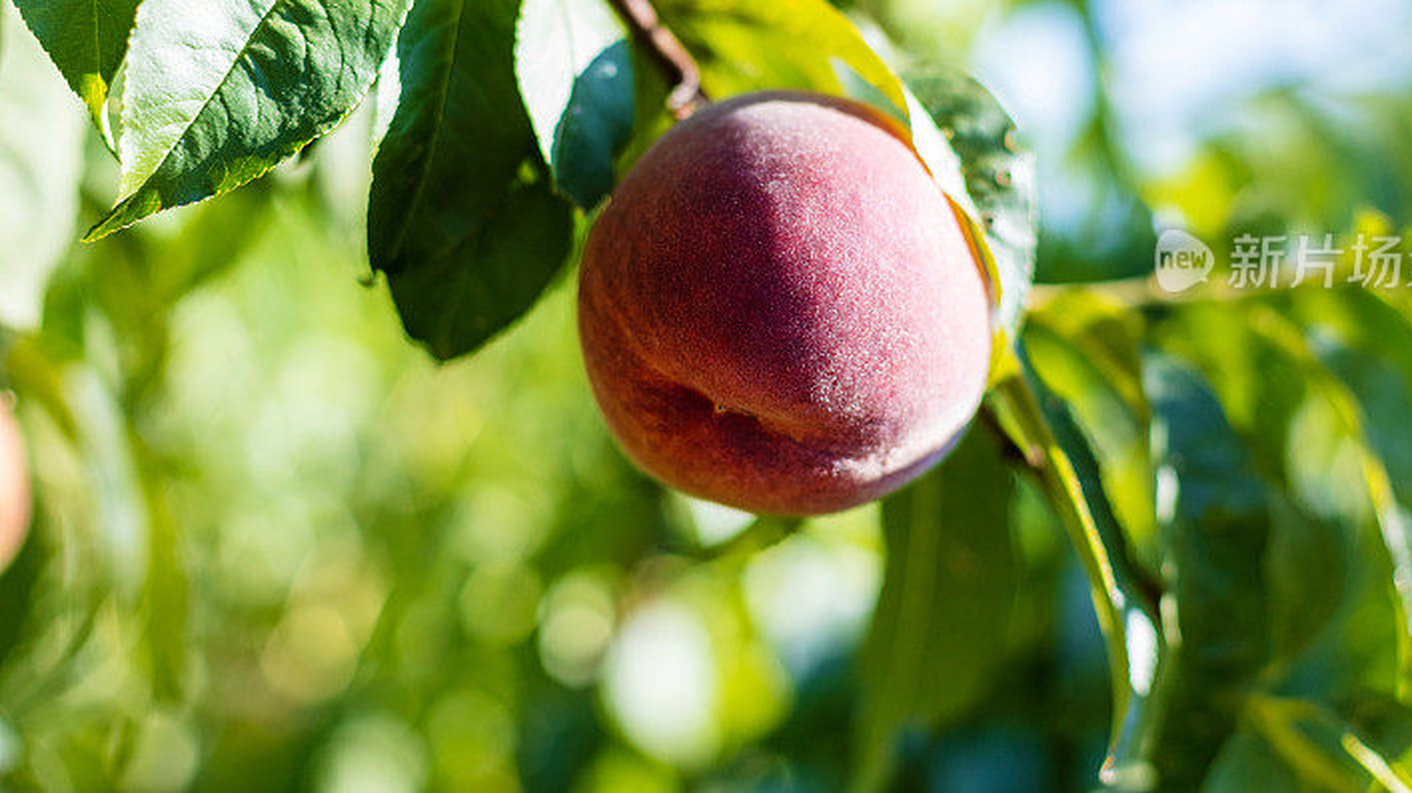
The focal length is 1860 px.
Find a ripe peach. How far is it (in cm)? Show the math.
Pixel: (781, 308)
Endpoints: (709, 108), (853, 504)
Apparent size = √((853 − 709)² + (504 − 108)²) = 421 px
True size ≈ 7.0 cm
Distance = focal length × true size / apparent size = 1860 × 7.0 / 421 = 30.9 cm
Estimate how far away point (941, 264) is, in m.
0.314
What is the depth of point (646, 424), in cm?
32.0
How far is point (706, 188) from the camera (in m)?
0.306
